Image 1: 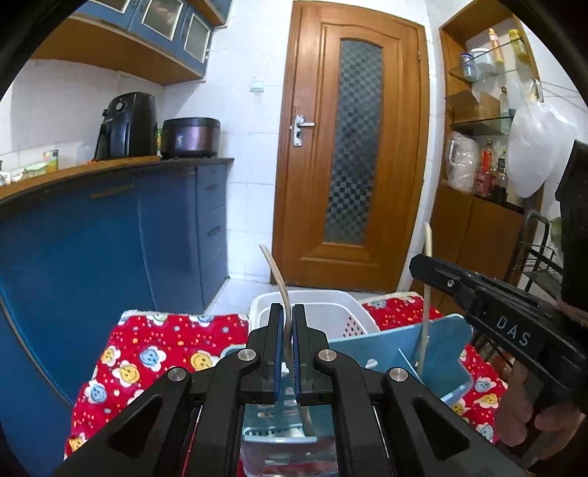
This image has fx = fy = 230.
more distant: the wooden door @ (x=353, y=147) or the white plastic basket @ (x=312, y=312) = the wooden door
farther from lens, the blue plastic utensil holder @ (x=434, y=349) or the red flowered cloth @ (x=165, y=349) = the red flowered cloth
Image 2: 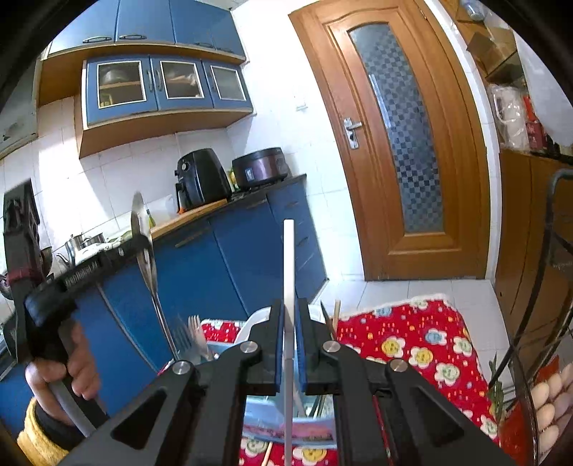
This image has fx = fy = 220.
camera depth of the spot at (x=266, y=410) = 153 mm
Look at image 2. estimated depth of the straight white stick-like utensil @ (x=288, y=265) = 135 mm
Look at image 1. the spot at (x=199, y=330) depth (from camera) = 297 mm
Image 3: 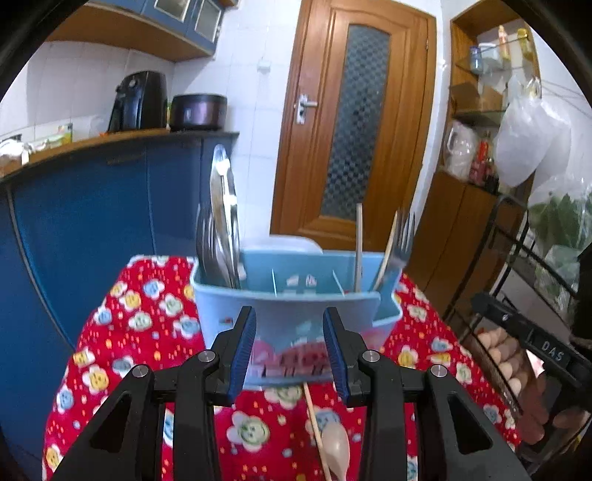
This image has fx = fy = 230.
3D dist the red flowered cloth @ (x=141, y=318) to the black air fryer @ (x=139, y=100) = 838 mm
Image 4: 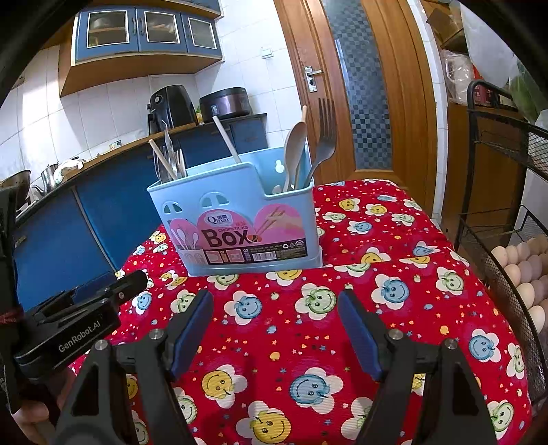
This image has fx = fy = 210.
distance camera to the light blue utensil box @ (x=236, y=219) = 210 mm
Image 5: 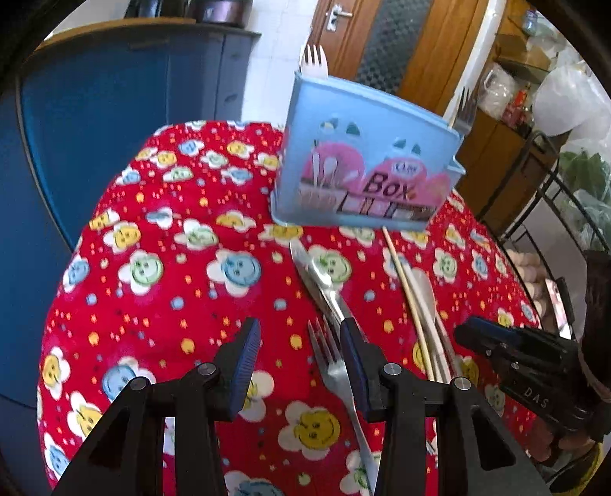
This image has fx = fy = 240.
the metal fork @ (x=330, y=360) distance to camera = 149 mm
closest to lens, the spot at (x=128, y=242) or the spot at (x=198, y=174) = the spot at (x=128, y=242)
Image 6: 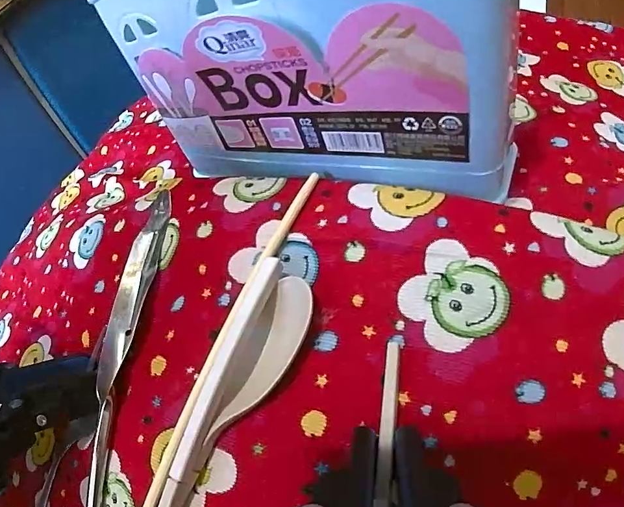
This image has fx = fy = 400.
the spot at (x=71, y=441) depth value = 154 mm
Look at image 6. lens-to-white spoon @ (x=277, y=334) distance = 140 mm
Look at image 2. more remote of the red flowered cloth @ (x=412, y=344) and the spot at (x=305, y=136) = the spot at (x=305, y=136)
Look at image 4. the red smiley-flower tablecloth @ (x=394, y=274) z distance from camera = 187 mm
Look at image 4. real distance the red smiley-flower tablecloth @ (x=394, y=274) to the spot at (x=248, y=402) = 179 mm
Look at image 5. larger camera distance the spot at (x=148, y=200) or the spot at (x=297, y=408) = the spot at (x=148, y=200)
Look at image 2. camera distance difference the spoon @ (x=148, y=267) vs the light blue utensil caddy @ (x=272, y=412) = 41 mm
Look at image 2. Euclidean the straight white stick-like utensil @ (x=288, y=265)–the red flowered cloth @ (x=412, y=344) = 283 mm
